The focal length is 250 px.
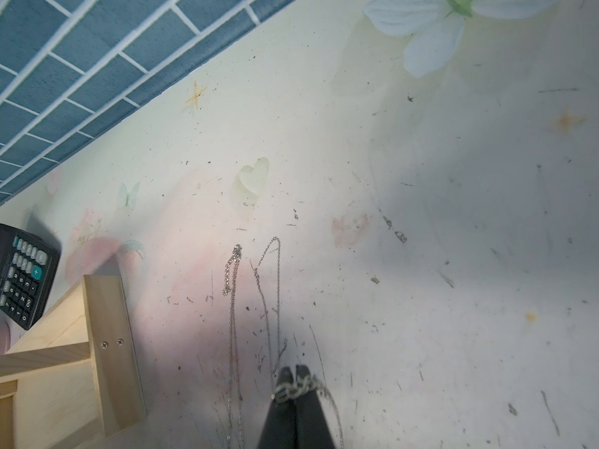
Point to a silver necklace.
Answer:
(234, 272)

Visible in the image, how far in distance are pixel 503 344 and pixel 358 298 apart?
81 millimetres

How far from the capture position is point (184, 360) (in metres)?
0.234

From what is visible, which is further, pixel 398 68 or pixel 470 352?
pixel 398 68

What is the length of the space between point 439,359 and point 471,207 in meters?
0.088

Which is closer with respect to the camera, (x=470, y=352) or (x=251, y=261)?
(x=470, y=352)

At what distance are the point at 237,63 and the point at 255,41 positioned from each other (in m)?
0.027

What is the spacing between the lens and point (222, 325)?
8.78 inches

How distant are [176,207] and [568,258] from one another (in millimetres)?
312

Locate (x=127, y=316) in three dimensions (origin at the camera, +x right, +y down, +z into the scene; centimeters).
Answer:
(-19.9, 9.9, 27.7)

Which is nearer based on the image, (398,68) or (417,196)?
(417,196)

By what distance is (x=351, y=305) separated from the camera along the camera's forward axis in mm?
180

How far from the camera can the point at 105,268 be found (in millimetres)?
314

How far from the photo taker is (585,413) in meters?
0.126

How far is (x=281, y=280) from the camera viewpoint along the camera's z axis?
206mm

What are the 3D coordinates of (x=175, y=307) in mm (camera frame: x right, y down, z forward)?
(-128, 80, 251)

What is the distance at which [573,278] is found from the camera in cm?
13.7

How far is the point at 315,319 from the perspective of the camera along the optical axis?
0.618 ft
